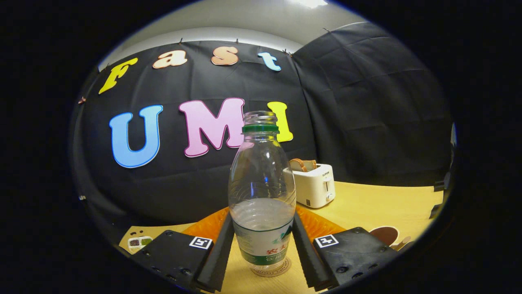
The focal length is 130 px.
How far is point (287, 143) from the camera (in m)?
0.819
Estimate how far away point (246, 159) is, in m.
0.099
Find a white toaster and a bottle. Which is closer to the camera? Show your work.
White toaster: pixel (314, 181), depth ≈ 41.0 cm
Bottle: pixel (262, 184), depth ≈ 9.3 cm
Depths: 9.3 < 41.0
Closer: bottle
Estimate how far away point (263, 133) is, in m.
0.100
